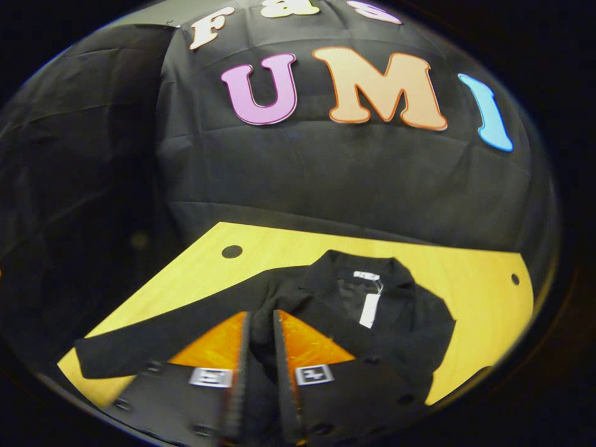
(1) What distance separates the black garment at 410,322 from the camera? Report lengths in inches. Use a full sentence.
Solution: Measured from the camera, the black garment at 410,322 is 10.8 inches away.
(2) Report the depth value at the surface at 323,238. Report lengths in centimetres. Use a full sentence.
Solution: The z-distance from the camera to the surface at 323,238 is 55.1 centimetres.
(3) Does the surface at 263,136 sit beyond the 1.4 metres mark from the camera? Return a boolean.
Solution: false
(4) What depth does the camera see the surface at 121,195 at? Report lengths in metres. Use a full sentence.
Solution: Along the camera's viewing axis, the surface at 121,195 is 0.620 metres out.
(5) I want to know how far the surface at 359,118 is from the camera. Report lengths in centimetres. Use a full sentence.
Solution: The camera is separated from the surface at 359,118 by 52.0 centimetres.
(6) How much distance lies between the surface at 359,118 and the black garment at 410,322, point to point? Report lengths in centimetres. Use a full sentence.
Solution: The straight-line distance between the surface at 359,118 and the black garment at 410,322 is 58.8 centimetres.
